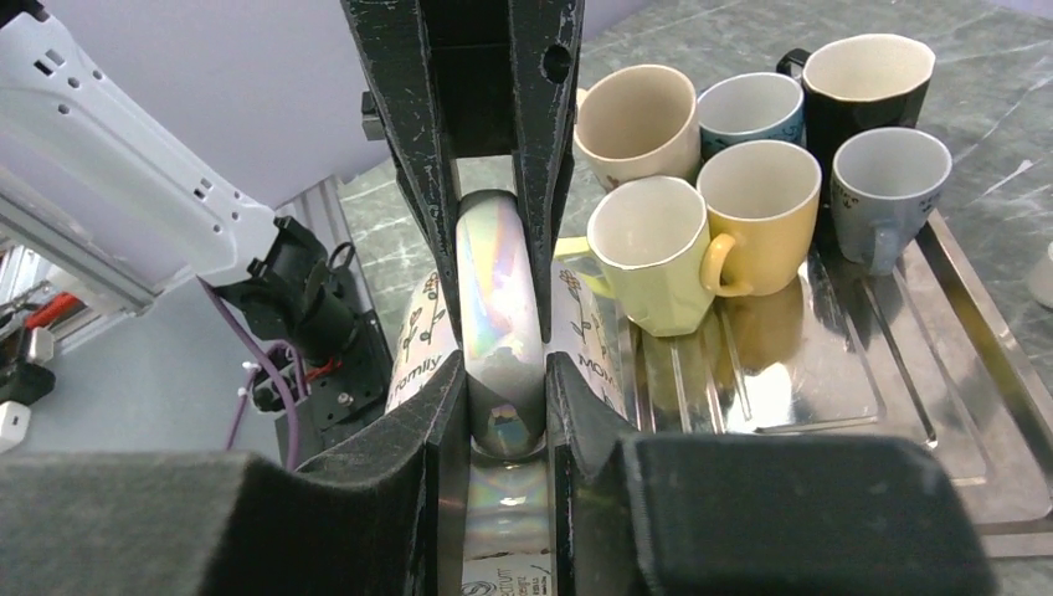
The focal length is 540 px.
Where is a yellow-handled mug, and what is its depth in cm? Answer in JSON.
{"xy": [645, 241], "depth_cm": 41.3}
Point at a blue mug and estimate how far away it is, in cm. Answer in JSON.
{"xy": [751, 106], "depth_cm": 44.7}
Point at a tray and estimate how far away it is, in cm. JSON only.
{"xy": [849, 354], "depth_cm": 38.6}
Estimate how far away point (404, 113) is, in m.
0.143
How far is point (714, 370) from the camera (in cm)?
41.3
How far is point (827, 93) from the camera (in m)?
0.415
